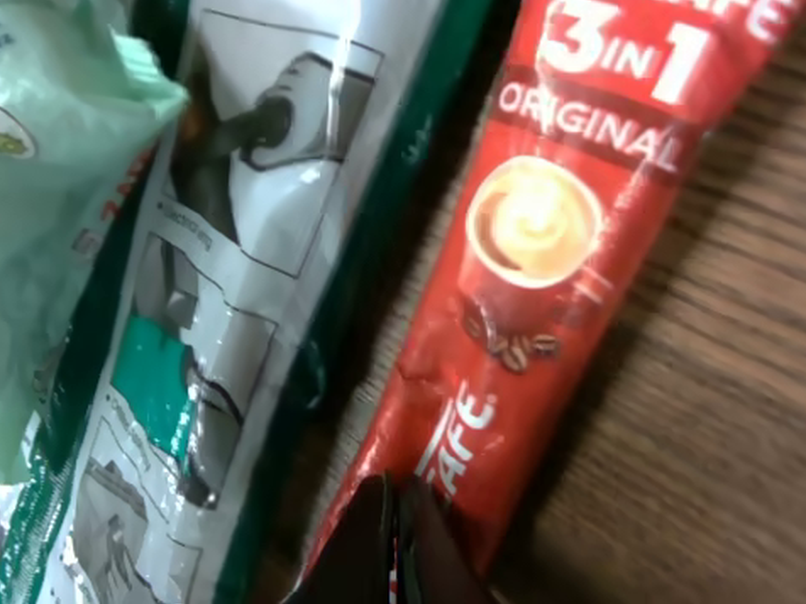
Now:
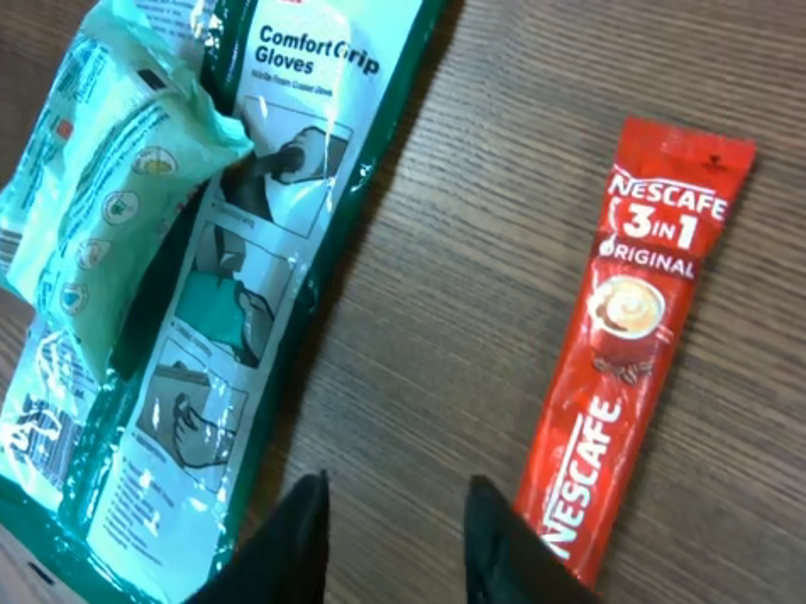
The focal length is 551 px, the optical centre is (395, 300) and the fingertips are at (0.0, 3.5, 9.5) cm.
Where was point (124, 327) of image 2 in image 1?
[55, 386]
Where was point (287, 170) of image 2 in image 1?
[262, 142]
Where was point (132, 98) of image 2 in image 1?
out of view
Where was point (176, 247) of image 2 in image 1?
[112, 273]
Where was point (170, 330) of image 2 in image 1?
[105, 407]
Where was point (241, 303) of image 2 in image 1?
[189, 387]
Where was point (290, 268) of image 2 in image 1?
[268, 331]
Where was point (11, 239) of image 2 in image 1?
out of view
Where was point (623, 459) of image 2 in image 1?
out of view
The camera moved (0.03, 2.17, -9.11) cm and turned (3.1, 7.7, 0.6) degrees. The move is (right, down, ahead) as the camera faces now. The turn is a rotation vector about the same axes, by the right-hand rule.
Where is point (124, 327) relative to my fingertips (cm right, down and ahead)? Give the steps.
In image 1: (55, 386)
Lens distortion: small
Corrected for the turn = (55, 386) rotated by (-3.1, -7.7, -0.6) degrees = (-61, 432)
Shift in x = -61 - 124 = -185 px
Pixels from centre = -61 - 395 = -456 px
Depth = (focal length * move right - pixels from centre * move ahead) / shift = (551 * 0.03 - (-456) * (-9.11)) / (-185) = (16.53 - 4154.16) / (-185) = -4137.63 / (-185) = 22.4 cm
Right of the camera = (x - centre x) * depth / focal length = (124 - 395) * 22.4 / 551 = -11.0 cm
Down from the camera = (y - centre y) * depth / focal length = (327 - 300) * 22.4 / 551 = 1.1 cm
From the fingertips = (right, down, depth) - fingertips = (-11.0, 1.1, 22.4) - (0.0, 3.5, 9.5) = (-11.0, -2.4, 12.9) cm
Would closing now pinch that exact spot? no
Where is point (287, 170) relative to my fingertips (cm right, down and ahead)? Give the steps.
In image 1: (262, 142)
Lens distortion: small
Corrected for the turn = (262, 142) rotated by (-3.1, -7.7, -0.6) degrees = (181, 170)
Shift in x = 181 - 287 = -106 px
Pixels from centre = 181 - 395 = -214 px
Depth = (focal length * move right - pixels from centre * move ahead) / shift = (551 * 0.03 - (-214) * (-9.11)) / (-106) = (16.53 - 1949.54) / (-106) = -1933.01 / (-106) = 18.2 cm
Right of the camera = (x - centre x) * depth / focal length = (287 - 395) * 18.2 / 551 = -3.6 cm
Down from the camera = (y - centre y) * depth / focal length = (170 - 300) * 18.2 / 551 = -4.3 cm
From the fingertips = (right, down, depth) - fingertips = (-3.6, -4.3, 18.2) - (0.0, 3.5, 9.5) = (-3.6, -7.8, 8.7) cm
Would closing now pinch that exact spot? no
